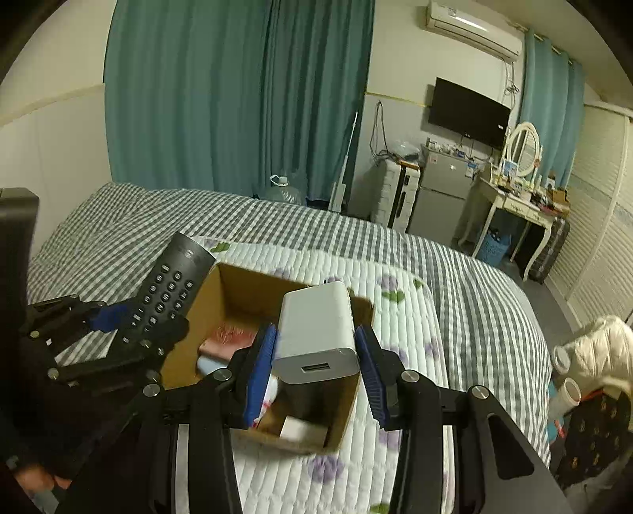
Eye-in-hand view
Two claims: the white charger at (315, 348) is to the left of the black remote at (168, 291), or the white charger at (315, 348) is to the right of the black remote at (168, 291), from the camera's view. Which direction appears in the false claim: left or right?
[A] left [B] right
[A]
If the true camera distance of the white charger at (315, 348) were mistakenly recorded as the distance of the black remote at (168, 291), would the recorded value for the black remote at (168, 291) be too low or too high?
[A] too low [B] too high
[A]
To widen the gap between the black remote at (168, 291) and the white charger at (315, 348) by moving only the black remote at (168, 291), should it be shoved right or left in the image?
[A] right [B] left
[B]
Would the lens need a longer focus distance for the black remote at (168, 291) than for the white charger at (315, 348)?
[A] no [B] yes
[B]
